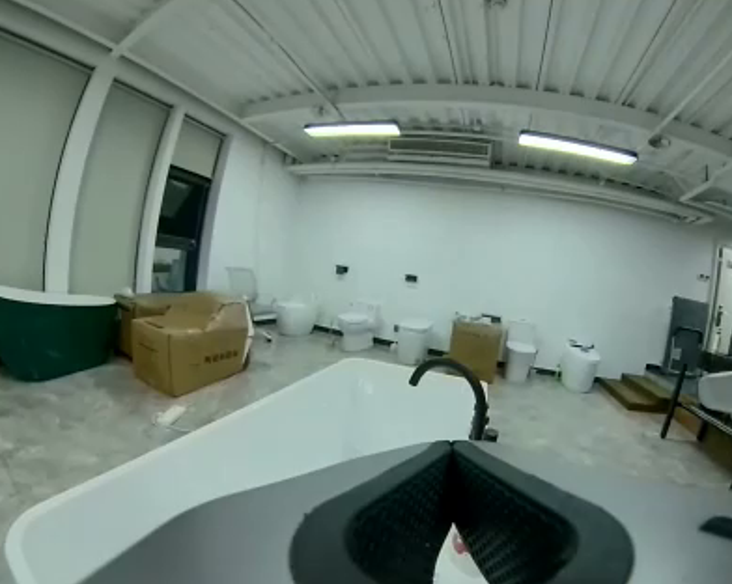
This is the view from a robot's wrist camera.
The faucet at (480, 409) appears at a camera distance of 0.52 m.
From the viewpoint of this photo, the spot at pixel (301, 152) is 4.30 m away.
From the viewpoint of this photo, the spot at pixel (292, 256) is 4.77 m away.
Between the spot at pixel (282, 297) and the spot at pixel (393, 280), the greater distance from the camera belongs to the spot at pixel (282, 297).
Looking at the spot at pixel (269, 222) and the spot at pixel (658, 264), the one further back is the spot at pixel (269, 222).
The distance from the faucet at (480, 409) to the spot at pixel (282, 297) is 4.50 m.
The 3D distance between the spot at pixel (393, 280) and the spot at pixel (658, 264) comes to 3.79 m.
